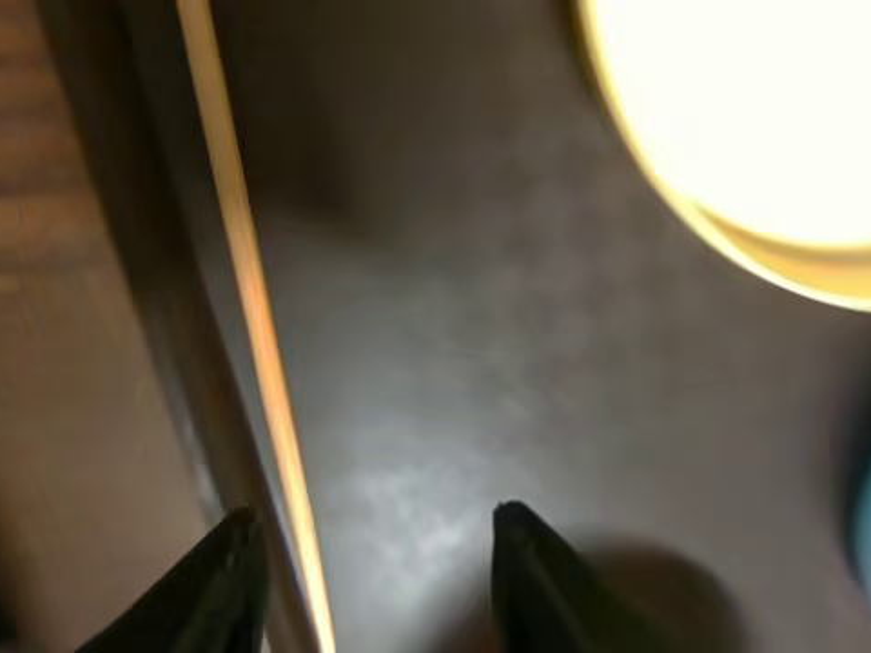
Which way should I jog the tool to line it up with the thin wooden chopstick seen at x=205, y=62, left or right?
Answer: left
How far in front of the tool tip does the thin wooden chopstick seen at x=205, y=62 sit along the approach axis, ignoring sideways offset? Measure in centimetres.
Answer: 7.6
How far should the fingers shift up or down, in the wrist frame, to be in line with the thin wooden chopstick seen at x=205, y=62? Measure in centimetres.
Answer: up by 6.8
